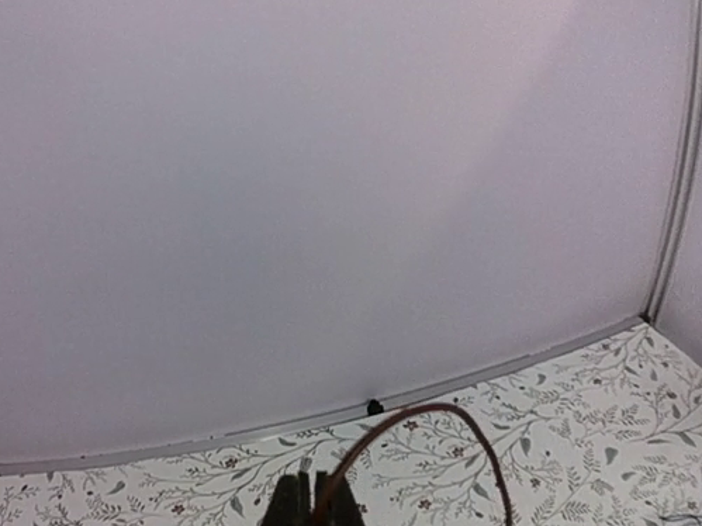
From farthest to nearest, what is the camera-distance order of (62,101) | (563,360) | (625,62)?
(563,360) > (625,62) > (62,101)

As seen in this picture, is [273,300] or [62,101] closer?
[62,101]

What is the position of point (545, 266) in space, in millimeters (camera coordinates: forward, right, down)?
(661, 282, 6)

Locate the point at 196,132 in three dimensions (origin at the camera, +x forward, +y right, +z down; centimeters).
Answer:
(43.3, -14.8, -12.5)

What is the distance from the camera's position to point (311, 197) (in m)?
0.502

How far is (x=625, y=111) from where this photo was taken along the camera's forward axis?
1.927 feet

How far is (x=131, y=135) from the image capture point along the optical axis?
413 millimetres

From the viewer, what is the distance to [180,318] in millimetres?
517

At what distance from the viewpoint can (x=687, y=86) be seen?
60.8cm

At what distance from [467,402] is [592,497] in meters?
0.221

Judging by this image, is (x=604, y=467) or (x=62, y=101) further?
(x=604, y=467)

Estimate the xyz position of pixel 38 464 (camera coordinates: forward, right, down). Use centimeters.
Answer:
(52.7, -42.7, 28.7)

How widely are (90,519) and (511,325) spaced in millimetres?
633

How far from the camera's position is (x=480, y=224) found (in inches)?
23.14

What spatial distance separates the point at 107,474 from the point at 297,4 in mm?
596

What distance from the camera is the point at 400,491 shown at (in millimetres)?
519

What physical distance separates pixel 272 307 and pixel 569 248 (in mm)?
436

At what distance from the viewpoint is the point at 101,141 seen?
0.405m

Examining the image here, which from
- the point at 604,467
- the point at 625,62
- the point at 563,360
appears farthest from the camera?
the point at 563,360

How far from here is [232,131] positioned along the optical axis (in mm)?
444

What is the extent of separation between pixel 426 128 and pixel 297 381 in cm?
35.4

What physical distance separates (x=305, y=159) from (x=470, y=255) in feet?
0.831

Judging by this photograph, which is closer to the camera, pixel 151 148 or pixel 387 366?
pixel 151 148
